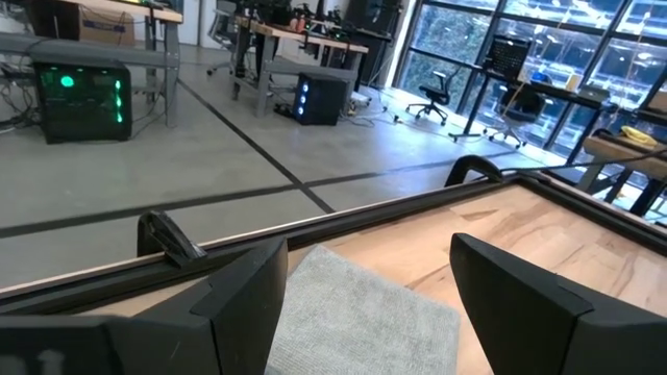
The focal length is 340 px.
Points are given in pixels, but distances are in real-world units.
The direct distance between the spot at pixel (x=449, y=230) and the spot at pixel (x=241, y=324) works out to 456 millimeters.
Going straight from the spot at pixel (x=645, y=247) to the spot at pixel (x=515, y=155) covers 3926 millimeters.
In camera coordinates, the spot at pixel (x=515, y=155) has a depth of 4127 millimeters.
